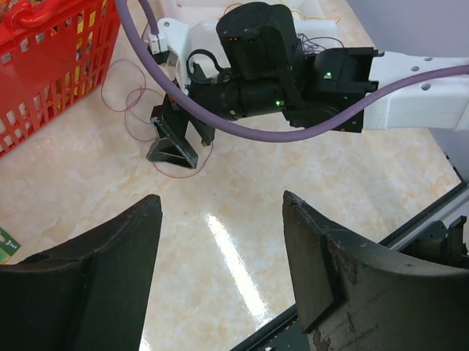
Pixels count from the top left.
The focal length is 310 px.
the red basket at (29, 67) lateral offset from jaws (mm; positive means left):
184
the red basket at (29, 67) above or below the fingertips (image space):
above
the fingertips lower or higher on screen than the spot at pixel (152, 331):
higher
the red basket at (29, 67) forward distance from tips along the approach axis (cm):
18
